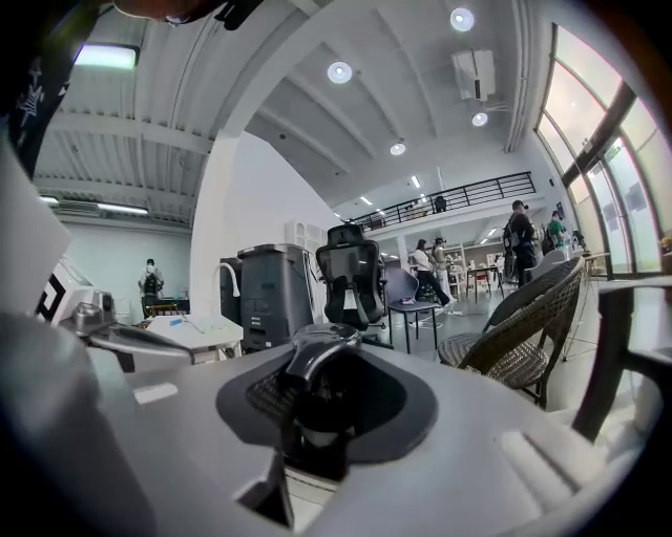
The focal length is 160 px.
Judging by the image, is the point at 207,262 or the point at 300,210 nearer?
the point at 207,262

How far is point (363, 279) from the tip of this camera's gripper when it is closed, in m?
1.15

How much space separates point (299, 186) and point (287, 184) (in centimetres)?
36.4

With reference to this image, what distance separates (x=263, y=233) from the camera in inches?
94.14

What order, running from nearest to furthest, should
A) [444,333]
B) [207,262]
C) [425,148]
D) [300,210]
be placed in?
[207,262] < [444,333] < [300,210] < [425,148]

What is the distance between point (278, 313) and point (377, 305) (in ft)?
2.49

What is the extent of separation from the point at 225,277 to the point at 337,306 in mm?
1133

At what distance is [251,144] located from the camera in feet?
7.75

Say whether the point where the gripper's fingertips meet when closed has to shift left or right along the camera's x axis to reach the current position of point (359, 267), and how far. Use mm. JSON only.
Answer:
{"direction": "right", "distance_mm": 206}

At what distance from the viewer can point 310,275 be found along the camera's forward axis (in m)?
1.46

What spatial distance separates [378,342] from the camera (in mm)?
1305

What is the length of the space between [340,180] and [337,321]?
6895 mm

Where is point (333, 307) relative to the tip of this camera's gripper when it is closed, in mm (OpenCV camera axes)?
(1, 307, 1187)

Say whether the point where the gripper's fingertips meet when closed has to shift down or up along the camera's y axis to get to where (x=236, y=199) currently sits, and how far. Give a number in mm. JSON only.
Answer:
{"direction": "up", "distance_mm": 1019}

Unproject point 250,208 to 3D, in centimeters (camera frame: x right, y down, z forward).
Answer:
(-130.9, -88.7, 224.6)

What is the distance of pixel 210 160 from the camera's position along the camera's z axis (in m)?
1.12

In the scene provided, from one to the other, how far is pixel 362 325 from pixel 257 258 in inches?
39.18

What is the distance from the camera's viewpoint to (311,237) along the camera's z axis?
2981 millimetres

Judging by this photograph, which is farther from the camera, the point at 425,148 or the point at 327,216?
the point at 425,148

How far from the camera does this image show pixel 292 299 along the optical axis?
1.19 meters

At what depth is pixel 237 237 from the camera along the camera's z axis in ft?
6.64

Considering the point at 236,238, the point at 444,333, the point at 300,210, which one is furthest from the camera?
the point at 300,210

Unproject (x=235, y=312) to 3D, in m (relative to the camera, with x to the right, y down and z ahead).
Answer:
(-0.959, 0.464, 1.374)

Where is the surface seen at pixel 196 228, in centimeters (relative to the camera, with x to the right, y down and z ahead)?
(-111.6, -29.8, 103.9)

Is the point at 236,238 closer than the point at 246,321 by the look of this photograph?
No

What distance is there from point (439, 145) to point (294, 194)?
17.685 feet

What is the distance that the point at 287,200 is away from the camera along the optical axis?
2907mm
